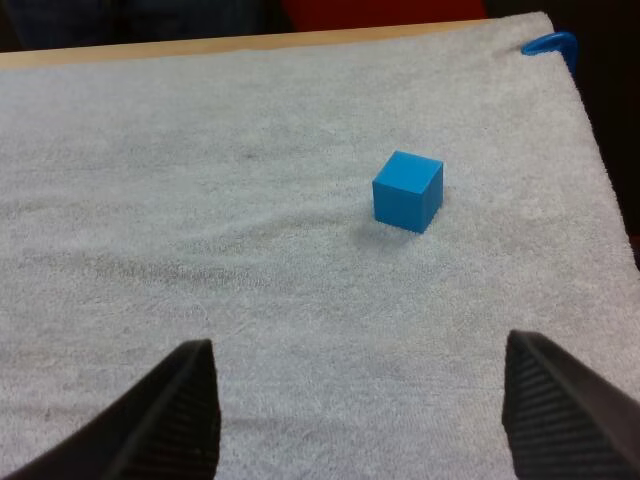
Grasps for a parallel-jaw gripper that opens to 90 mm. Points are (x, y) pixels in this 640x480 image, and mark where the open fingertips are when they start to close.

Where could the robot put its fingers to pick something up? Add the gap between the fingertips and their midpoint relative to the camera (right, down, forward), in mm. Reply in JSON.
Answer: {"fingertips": [[367, 193], [452, 210]], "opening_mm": 67, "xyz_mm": [61, -36, 459]}

